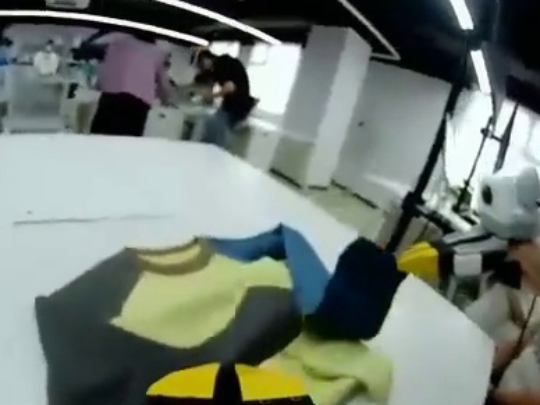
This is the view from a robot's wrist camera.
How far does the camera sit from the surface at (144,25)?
506.7 centimetres.

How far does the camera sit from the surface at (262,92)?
533.5 centimetres.

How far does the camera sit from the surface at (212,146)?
116.4 centimetres.

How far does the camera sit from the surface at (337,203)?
429.0 centimetres.

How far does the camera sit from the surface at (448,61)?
365.3 centimetres.

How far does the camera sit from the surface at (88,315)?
22.8 centimetres.

